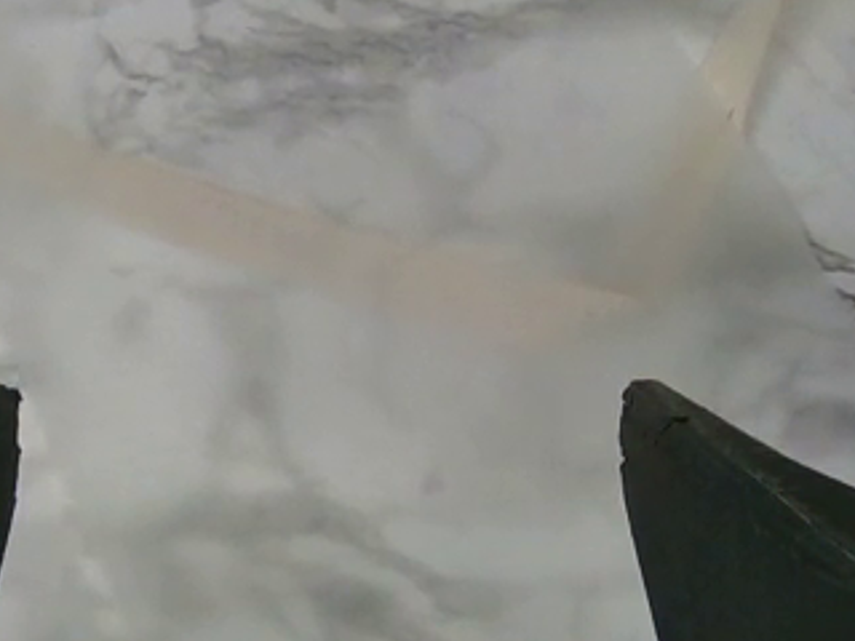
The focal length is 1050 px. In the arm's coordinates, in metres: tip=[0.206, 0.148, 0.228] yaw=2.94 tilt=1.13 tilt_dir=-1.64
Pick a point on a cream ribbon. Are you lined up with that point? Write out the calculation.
Cream ribbon: at (476, 289)
Going straight down, the gripper lands at: (506, 474)
Offset right in the image: about -0.008 m
Offset up in the image: about 0.063 m
Image right, in the arm's axes = (cos(yaw), sin(yaw)) = (cos(2.94), sin(2.94)) = (-0.980, 0.200)
Image up, in the arm's axes = (-sin(yaw), cos(yaw)) = (-0.200, -0.980)
Move = offset right * image right + offset up * image up = -0.008 * (-0.980, 0.200) + 0.063 * (-0.200, -0.980) = (-0.005, -0.063) m
Goal = tip + move = (0.206, 0.148) + (-0.005, -0.063) = (0.201, 0.085) m
Length of the move = sqrt((-0.005)^2 + (-0.063)^2) = 0.063 m
Lined up (within 0.02 m)? 0.063 >= 0.02, so no
